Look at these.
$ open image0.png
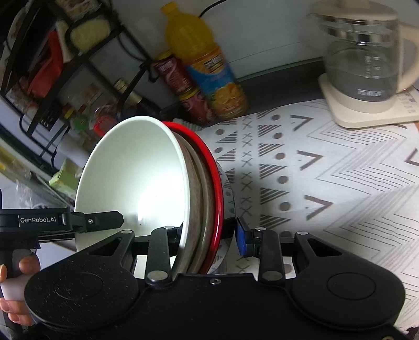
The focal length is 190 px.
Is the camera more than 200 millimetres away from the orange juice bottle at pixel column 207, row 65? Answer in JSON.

{"value": true}

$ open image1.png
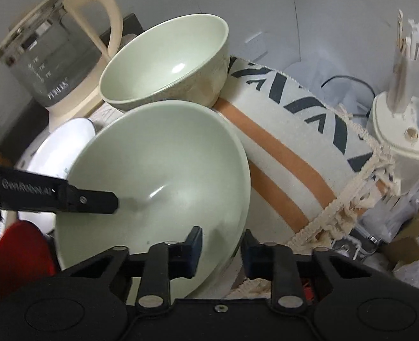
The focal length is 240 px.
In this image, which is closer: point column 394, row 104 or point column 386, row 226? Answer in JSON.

{"value": "point column 394, row 104"}

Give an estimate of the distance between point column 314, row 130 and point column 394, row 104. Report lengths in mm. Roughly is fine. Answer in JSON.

{"value_mm": 427}

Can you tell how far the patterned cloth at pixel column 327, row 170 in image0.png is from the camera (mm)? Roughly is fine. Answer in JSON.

{"value_mm": 267}

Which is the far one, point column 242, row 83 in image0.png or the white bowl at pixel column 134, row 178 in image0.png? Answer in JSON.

{"value": "point column 242, row 83 in image0.png"}

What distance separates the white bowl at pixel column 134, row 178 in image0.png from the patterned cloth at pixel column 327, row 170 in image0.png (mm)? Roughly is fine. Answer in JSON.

{"value_mm": 268}

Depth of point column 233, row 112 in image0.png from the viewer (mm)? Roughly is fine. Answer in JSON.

{"value_mm": 408}

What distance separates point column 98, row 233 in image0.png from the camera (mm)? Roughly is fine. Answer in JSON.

{"value_mm": 156}

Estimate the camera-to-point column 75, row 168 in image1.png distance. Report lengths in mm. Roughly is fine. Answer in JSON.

{"value_mm": 175}

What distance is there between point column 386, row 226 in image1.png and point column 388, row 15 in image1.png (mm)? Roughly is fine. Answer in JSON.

{"value_mm": 602}

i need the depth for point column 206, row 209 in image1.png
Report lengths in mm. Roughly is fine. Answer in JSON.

{"value_mm": 172}

